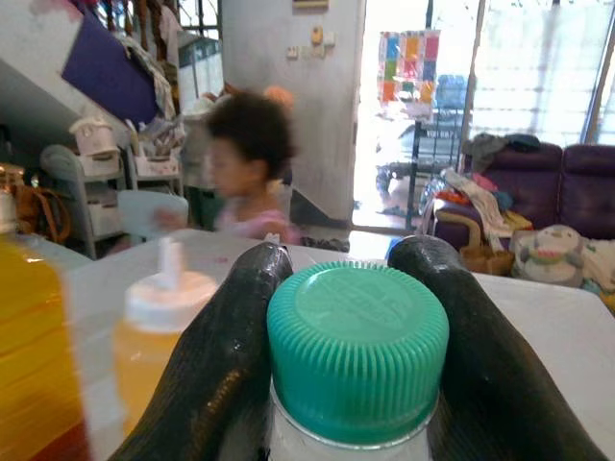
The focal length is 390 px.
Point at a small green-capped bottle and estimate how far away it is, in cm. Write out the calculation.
Location: (356, 365)
Endpoints: (271, 361), (445, 361)
Apparent size = 445 - 271 = 174 px
Actual size ≈ 2.7 cm
Depth = focal length × actual size / apparent size = 390 × 2.7 / 174 = 6.1 cm
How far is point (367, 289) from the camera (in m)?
0.070
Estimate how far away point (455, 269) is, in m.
0.076
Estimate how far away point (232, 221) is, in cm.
92.3
